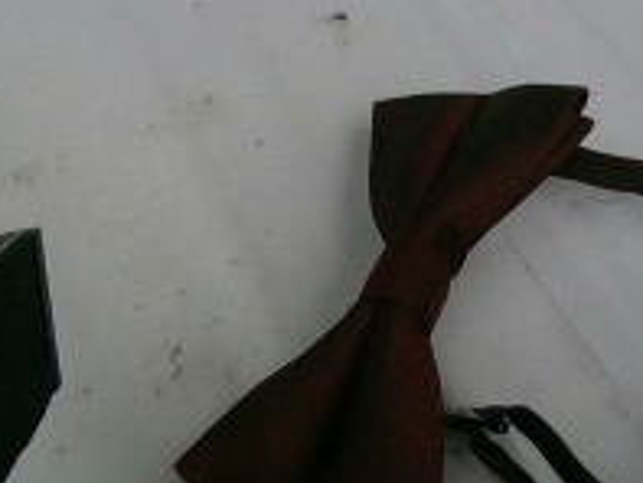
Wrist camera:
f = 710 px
measured depth of pixel 132,184: 0.19 meters
pixel 70,27 to pixel 507,122 straight line: 0.13 meters
distance camera to pixel 507,419: 0.16 meters
depth reading for pixel 582,301: 0.18 meters
pixel 70,27 distance from viewpoint: 0.21 meters
straight-line distance pixel 507,419 to pixel 341,275: 0.05 meters
